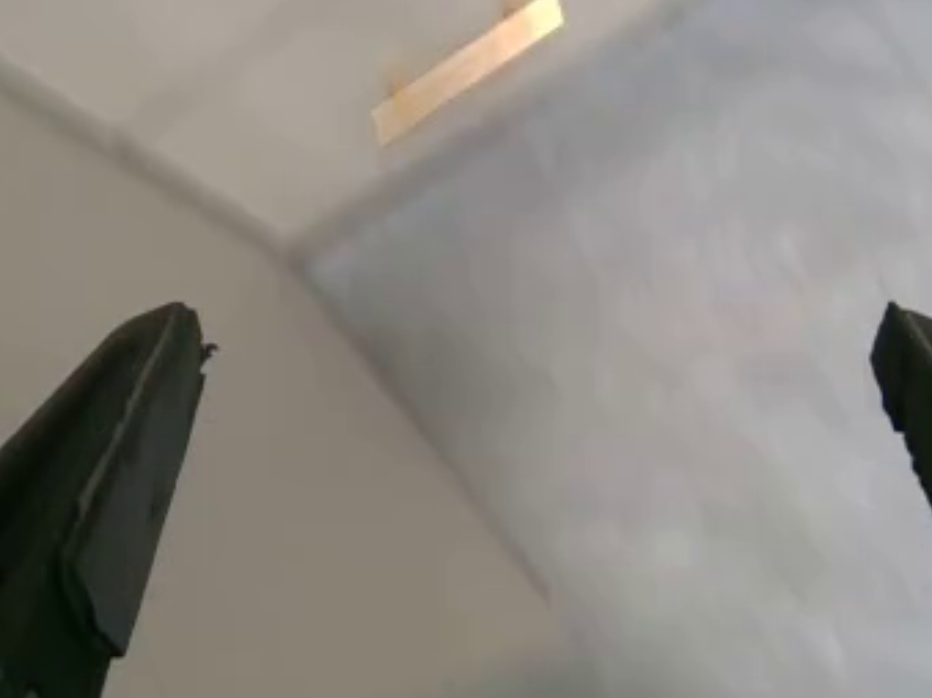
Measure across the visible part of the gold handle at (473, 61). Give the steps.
Real size ≈ 15.6 cm
Edges: (375, 128), (560, 3)
Size in the image = sqrt((560 - 375)^2 + (128 - 3)^2) = 223 px
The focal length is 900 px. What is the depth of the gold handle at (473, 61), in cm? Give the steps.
Distance from the camera = focal length * real size / size in the image = 900 * 15.6 / 223 = 63.0 cm
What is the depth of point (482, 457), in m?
0.78
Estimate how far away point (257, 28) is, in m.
0.53
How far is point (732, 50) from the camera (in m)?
0.77
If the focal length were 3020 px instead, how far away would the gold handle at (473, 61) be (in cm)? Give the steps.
Distance from the camera = focal length * real size / size in the image = 3020 * 15.6 / 223 = 211.3 cm
